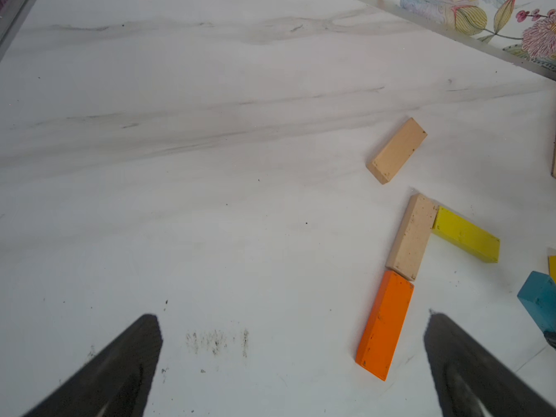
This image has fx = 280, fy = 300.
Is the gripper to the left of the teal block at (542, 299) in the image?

yes

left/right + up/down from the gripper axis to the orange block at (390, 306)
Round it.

right: 10 cm; down: 15 cm

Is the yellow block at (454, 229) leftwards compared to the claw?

no

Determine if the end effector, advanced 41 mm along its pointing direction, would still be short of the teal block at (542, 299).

yes

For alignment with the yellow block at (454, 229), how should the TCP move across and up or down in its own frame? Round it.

right: 18 cm; down: 11 cm

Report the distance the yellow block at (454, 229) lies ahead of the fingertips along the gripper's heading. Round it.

20 cm

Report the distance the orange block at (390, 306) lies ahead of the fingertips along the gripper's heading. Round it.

13 cm

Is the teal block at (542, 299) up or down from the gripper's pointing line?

down

